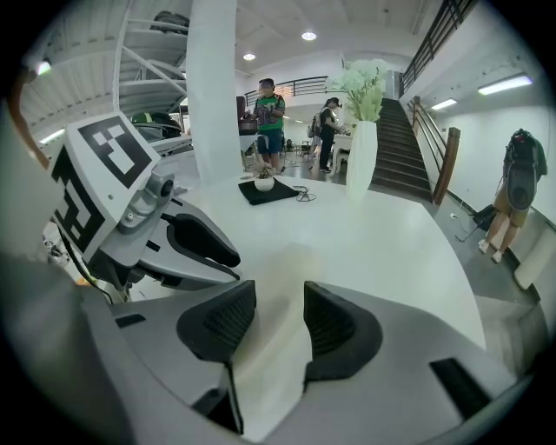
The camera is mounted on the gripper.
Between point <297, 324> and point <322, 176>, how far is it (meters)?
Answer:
2.732 meters.
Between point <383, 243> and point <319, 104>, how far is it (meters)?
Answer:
5.963 meters.
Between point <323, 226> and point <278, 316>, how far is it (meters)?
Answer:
0.181 meters.
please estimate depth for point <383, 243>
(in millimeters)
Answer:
200 millimeters.
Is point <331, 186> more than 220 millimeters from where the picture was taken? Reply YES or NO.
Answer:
YES.
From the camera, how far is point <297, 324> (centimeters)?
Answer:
11.4 centimeters.
